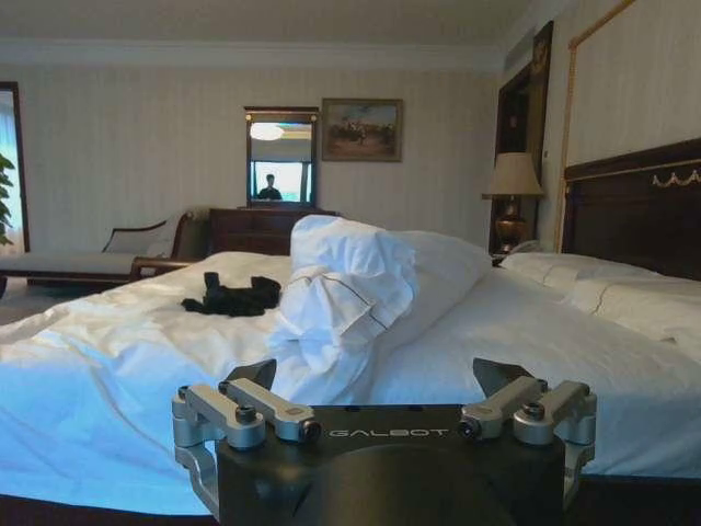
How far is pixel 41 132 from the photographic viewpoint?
14.402ft

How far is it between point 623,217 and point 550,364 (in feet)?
4.96

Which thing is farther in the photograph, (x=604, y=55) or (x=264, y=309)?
(x=604, y=55)

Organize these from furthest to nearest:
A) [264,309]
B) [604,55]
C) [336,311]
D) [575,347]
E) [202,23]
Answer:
1. [202,23]
2. [604,55]
3. [264,309]
4. [575,347]
5. [336,311]

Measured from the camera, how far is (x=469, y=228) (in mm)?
4402

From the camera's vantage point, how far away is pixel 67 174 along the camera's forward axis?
14.576 ft

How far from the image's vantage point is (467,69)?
4.21 metres

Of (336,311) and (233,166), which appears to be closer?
(336,311)

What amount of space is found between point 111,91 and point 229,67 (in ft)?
4.05

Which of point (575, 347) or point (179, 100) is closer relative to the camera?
point (575, 347)

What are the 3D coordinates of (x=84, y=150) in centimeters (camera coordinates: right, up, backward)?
(-276.5, 121.4, -440.5)

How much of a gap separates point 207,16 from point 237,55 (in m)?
0.61

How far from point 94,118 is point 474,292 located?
437.4 centimetres

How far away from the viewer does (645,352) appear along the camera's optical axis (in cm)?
101.2

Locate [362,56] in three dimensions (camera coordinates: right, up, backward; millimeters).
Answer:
(85, 2079, -4214)

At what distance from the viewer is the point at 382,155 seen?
433.3 cm

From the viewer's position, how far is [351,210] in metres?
4.42

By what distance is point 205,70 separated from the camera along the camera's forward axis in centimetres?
426.3

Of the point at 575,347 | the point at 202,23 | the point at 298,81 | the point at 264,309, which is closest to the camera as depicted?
the point at 575,347

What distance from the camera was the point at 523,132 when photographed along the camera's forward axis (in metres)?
4.10

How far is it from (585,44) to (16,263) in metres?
4.79

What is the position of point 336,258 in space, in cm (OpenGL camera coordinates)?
(-4.0, 2.5, -105.6)

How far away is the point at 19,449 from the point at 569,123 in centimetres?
307.0
